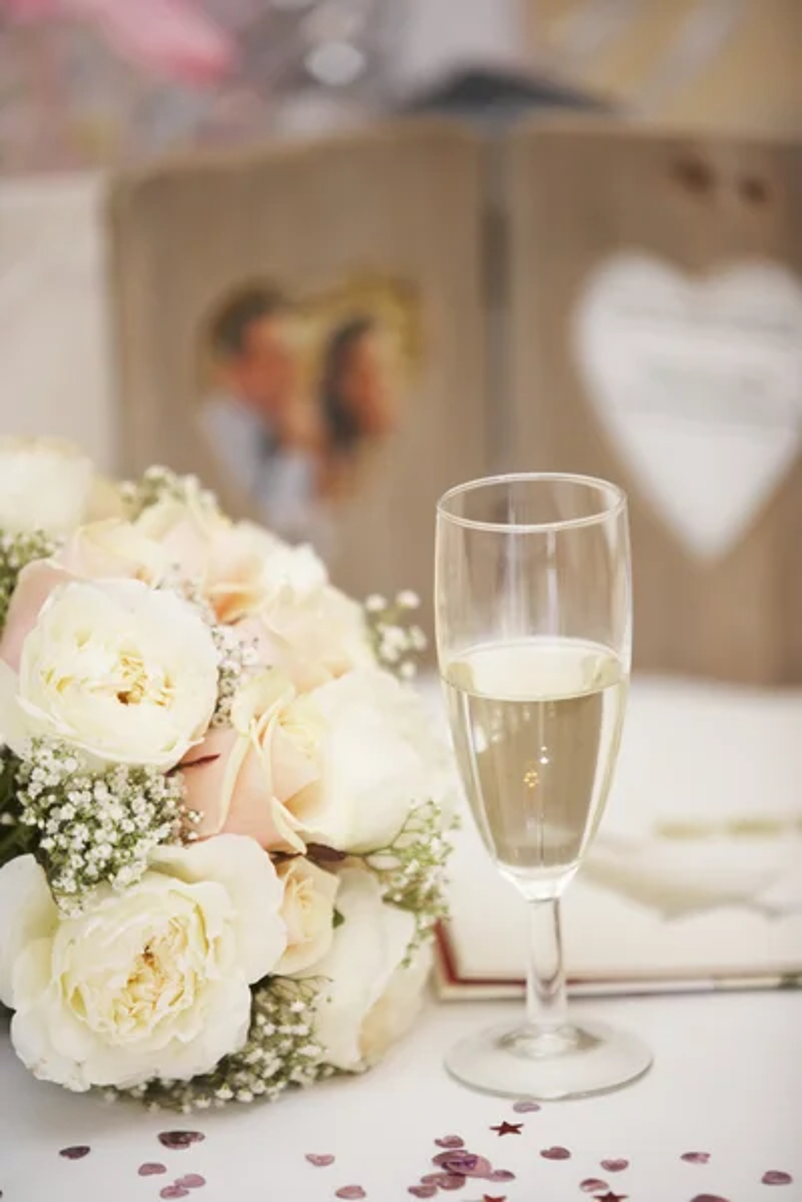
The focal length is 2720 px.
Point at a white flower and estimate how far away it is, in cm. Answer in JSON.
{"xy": [365, 976], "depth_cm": 72.1}
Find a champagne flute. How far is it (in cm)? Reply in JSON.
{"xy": [538, 734], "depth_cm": 71.4}
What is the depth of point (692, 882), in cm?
81.6
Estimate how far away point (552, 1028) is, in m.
0.744
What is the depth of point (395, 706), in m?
0.739
